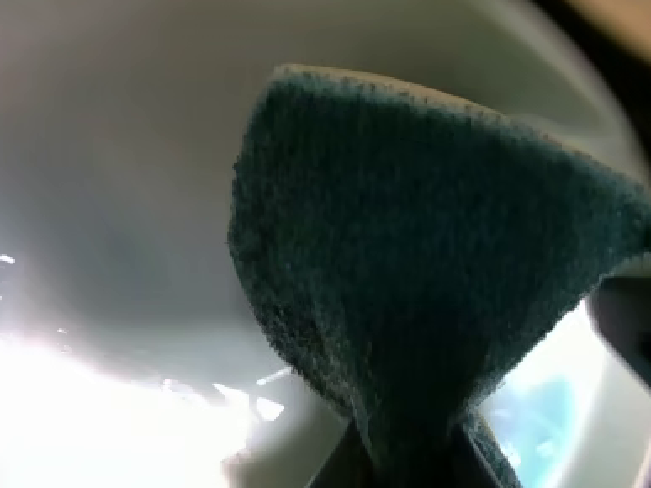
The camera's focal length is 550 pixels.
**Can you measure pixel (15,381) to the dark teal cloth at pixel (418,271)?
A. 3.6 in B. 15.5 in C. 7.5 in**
A

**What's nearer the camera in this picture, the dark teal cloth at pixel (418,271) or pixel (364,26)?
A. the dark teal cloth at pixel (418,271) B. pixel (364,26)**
A

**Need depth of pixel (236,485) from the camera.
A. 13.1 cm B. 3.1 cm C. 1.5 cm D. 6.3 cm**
A

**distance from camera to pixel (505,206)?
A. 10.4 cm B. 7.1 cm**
B

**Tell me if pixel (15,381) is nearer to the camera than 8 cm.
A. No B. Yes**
A

